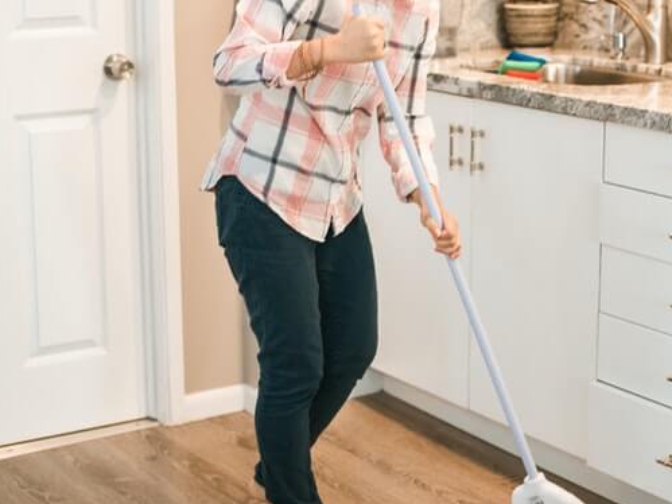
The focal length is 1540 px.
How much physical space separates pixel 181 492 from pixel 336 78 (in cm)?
114

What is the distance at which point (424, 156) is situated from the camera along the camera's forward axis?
284 centimetres

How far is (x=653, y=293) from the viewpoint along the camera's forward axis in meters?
3.05

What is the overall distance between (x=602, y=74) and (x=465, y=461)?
1.00 meters

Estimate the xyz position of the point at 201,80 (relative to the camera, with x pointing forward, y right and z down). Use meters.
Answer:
(3.75, -0.32, -0.42)

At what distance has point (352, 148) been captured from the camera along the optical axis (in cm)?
287

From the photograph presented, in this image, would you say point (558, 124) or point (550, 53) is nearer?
point (558, 124)

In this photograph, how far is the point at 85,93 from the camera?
3.68 metres

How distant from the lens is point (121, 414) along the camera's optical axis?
3900mm

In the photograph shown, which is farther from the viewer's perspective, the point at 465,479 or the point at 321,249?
the point at 465,479

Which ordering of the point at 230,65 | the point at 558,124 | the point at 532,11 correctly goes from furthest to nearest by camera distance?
the point at 532,11, the point at 558,124, the point at 230,65

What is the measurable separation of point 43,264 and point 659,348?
1497 millimetres

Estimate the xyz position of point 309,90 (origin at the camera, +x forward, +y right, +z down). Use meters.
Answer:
(2.75, -0.05, -0.29)

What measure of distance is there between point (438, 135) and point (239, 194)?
932 millimetres

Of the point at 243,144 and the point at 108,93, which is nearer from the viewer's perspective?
the point at 243,144

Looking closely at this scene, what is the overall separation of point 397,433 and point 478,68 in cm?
92

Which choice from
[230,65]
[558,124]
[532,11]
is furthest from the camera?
[532,11]

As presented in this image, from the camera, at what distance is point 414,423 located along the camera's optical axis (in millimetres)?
3867

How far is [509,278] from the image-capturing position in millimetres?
3441

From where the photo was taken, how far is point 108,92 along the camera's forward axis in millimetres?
3707

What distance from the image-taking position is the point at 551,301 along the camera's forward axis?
3.32m

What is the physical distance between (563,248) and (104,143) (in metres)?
1.16

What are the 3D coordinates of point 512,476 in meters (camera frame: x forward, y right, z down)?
(3.50, 0.40, 0.51)
